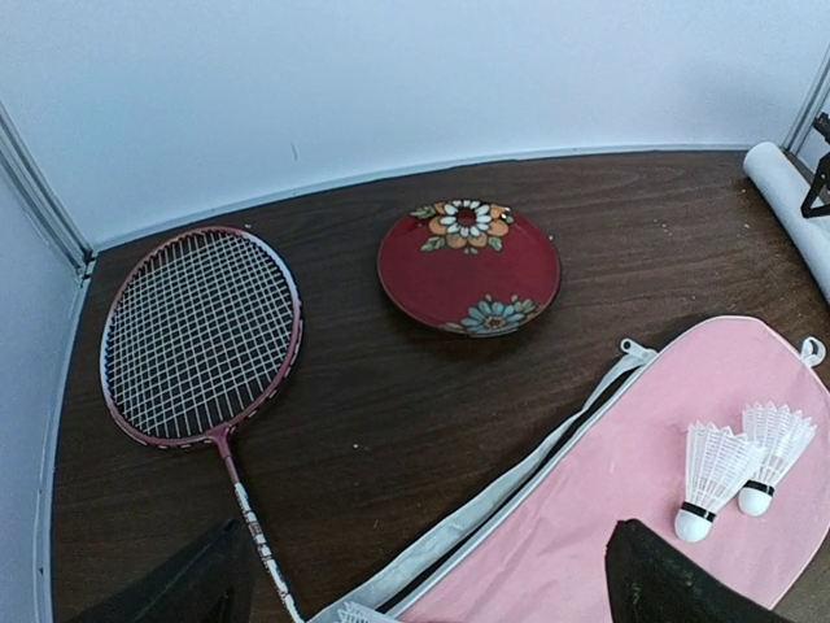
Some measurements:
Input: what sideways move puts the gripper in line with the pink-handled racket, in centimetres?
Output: left: 19.8 cm
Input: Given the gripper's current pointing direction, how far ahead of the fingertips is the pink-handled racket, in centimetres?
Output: 24.8 cm
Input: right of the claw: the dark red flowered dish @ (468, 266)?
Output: yes
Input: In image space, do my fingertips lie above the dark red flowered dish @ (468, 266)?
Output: no
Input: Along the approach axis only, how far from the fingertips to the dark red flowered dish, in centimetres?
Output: 30.4 cm
